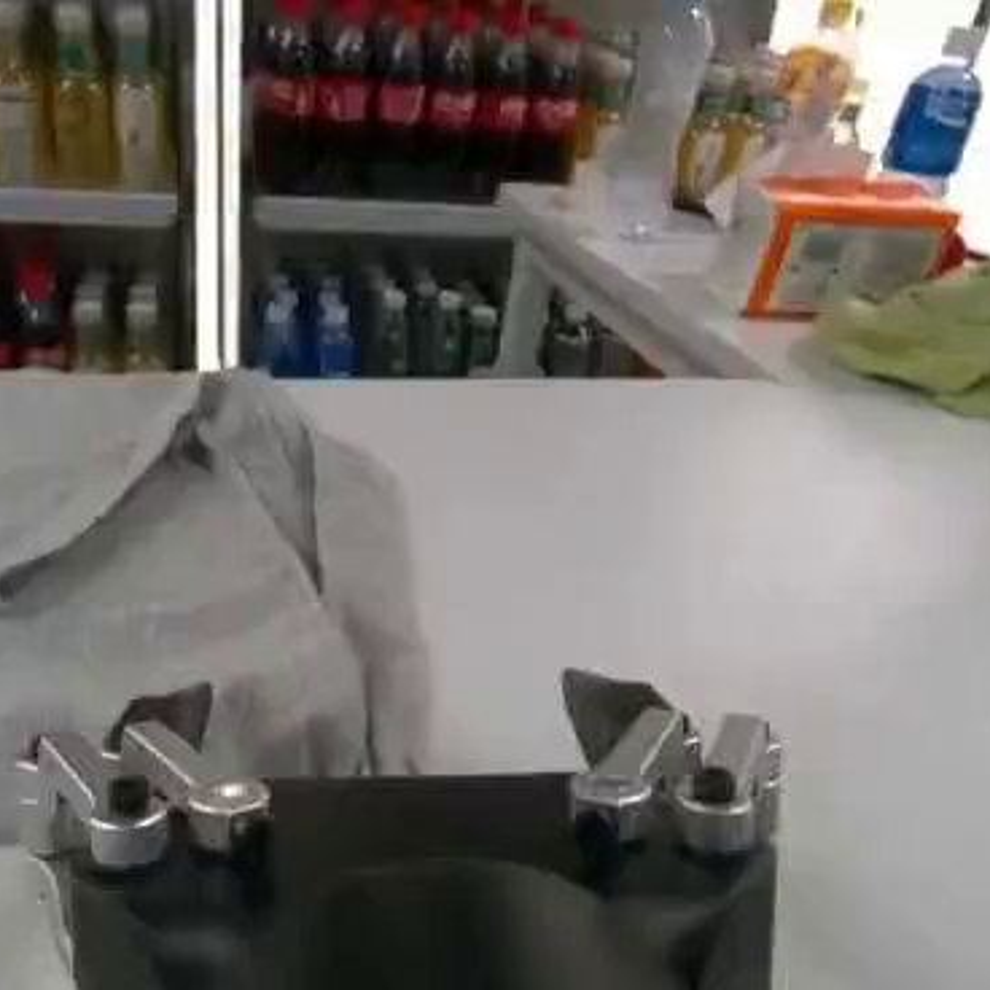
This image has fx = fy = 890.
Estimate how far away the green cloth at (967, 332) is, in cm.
56.4
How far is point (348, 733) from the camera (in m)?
0.260
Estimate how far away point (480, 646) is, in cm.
30.2
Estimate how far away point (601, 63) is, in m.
1.165
